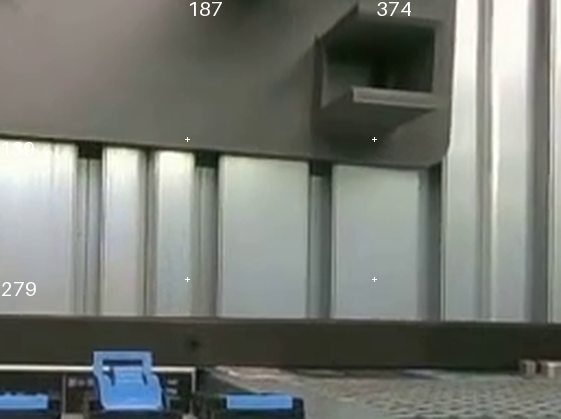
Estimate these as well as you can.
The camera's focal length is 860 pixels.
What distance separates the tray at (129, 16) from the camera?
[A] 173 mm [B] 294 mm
[B] 294 mm
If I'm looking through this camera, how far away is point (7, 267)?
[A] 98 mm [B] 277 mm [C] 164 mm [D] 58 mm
[B] 277 mm
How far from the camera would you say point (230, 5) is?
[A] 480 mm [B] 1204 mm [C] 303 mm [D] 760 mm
[C] 303 mm
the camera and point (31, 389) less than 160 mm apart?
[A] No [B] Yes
[A] No
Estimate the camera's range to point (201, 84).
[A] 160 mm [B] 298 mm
[B] 298 mm
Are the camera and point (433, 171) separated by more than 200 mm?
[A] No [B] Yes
[B] Yes
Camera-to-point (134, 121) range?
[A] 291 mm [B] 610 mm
[A] 291 mm
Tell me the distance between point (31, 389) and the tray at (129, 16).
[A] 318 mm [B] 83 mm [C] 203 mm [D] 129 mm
[D] 129 mm
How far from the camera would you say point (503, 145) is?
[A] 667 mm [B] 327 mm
[B] 327 mm
